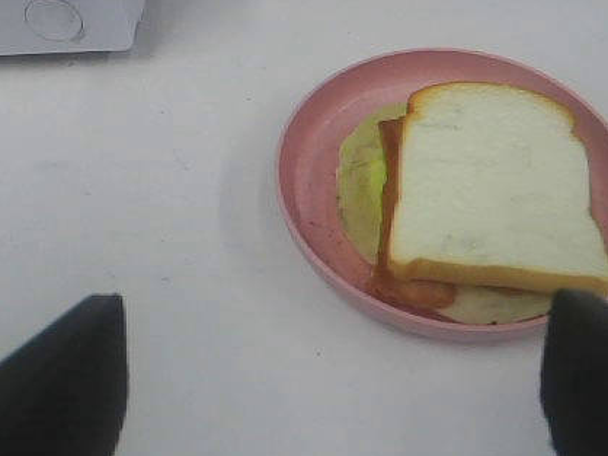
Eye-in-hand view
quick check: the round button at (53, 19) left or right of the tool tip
left
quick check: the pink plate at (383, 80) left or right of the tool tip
right
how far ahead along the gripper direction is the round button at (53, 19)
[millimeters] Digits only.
386
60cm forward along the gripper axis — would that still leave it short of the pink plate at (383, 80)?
No
